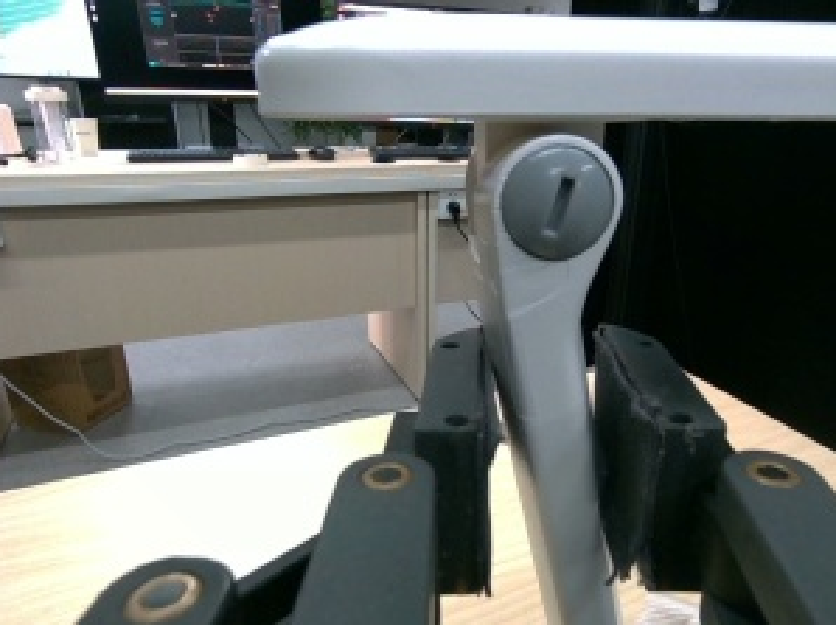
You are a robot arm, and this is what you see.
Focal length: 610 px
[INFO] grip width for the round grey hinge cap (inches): 0.5
